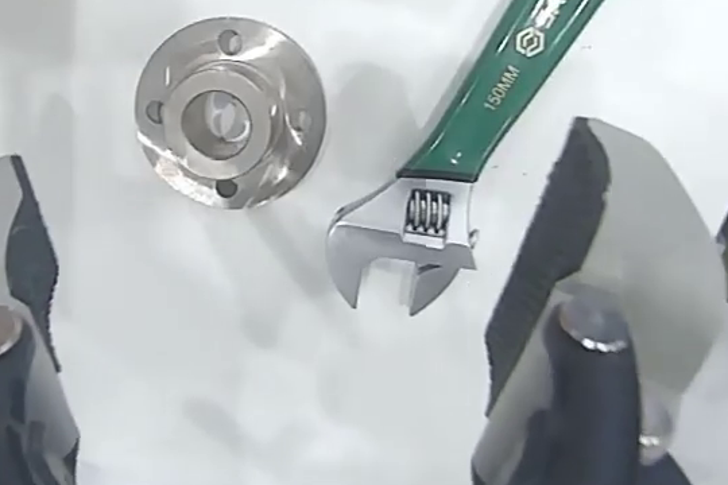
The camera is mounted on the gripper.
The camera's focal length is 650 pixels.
Imagine arms parked at each side of the frame. Which arm, right or left, would need to stretch less to reach the round metal flange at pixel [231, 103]?
(a) right
(b) left
Answer:
b
Drag the round metal flange horizontally toward the nearest side edge of the frame. Which of its sides is at the front, left or right?
(a) left
(b) right
Answer:
a
